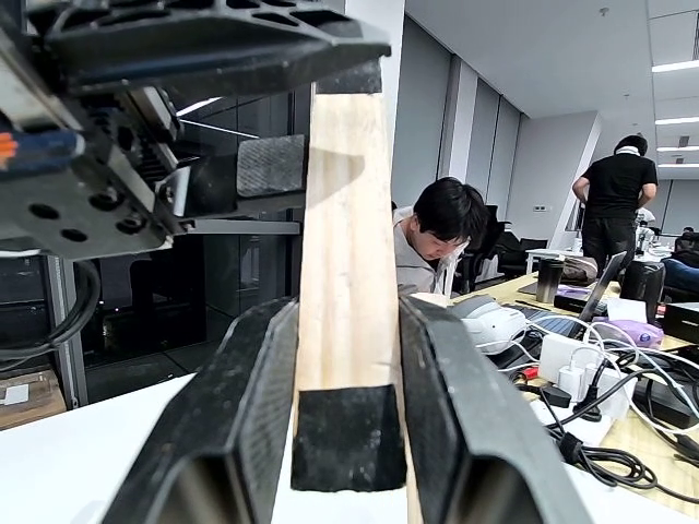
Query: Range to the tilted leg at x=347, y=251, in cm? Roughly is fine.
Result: 10 centimeters
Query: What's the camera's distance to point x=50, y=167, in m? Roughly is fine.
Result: 0.07 meters
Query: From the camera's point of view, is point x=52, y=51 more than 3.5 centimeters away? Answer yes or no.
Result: yes
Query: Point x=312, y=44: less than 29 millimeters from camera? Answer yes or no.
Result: no
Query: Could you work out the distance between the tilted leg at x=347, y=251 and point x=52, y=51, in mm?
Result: 80 millimeters
